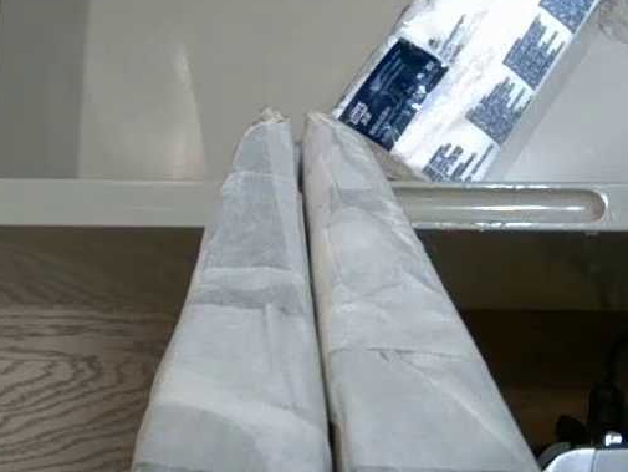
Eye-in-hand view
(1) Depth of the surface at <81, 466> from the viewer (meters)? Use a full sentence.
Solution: The distance from the camera to the surface at <81, 466> is 0.815 meters.
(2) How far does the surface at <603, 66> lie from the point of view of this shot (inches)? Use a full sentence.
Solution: In camera coordinates, the surface at <603, 66> has a depth of 21.2 inches.
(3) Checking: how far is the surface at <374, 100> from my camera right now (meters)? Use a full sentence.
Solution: Looking through the camera, the surface at <374, 100> is about 0.485 meters away.
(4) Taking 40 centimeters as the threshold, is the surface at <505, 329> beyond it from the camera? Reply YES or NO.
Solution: YES
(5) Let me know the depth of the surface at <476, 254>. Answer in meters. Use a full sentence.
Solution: The camera sees the surface at <476, 254> at a depth of 0.343 meters.
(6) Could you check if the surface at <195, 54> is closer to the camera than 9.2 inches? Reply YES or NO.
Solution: NO
